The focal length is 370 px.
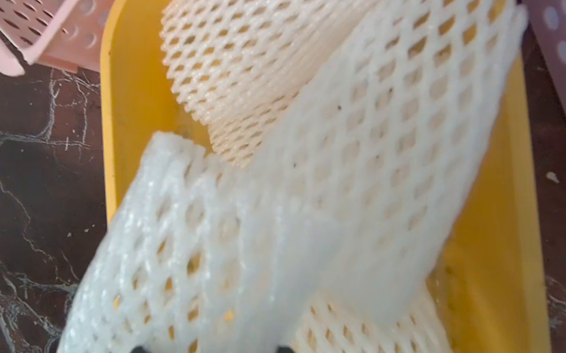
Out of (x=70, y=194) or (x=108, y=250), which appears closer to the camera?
(x=108, y=250)

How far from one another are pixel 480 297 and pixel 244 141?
0.388 feet

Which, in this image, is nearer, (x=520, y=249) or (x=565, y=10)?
(x=520, y=249)

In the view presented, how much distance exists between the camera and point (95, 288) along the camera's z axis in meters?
0.096

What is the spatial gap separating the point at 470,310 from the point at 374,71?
116 mm

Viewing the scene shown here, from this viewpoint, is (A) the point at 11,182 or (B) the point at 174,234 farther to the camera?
(A) the point at 11,182

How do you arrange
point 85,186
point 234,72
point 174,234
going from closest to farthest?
1. point 174,234
2. point 234,72
3. point 85,186

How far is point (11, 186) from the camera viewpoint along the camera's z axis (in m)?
0.245

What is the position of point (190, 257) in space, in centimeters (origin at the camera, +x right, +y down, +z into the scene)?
(-2.3, 1.8, 8.5)

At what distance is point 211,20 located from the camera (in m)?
0.154

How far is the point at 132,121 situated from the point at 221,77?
2.09 inches

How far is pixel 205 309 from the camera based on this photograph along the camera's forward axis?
8.2 cm

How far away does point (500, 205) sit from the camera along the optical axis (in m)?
0.150

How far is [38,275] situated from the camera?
243 millimetres

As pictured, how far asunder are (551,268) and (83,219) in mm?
265

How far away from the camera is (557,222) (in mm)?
202

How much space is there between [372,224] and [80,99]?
0.213 meters

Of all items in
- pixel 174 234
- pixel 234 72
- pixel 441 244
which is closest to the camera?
pixel 174 234

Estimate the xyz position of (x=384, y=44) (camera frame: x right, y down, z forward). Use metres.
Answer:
(0.031, -0.040, 0.126)

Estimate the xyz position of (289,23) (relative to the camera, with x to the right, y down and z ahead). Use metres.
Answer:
(0.001, -0.057, 0.146)

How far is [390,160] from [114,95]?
124 mm

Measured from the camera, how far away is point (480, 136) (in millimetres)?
124

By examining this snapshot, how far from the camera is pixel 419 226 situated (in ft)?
0.418
